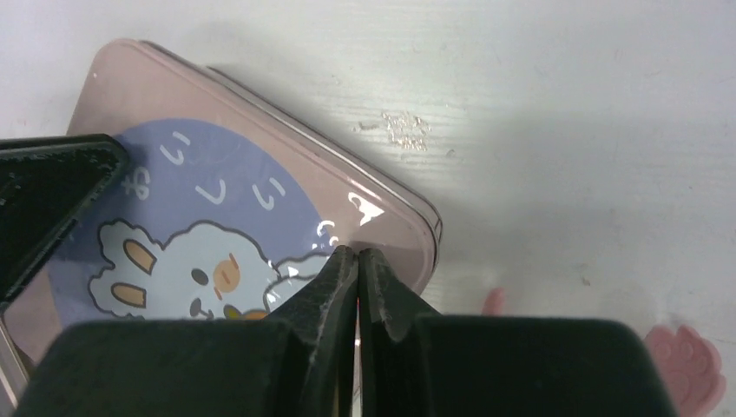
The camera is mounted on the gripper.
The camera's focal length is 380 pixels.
Input: Distance between the point at x=646, y=340 and the point at x=541, y=168 please
a) 3.9 inches b) 7.6 inches
Output: a
Input: How far away does the point at x=677, y=75 sit from the point where this was shot?
a) 6.6 inches b) 3.6 inches
Output: a
Input: Give me the range from the camera to the point at x=302, y=23.
a) 5.5 inches b) 2.4 inches c) 8.2 inches d) 3.7 inches
Output: c
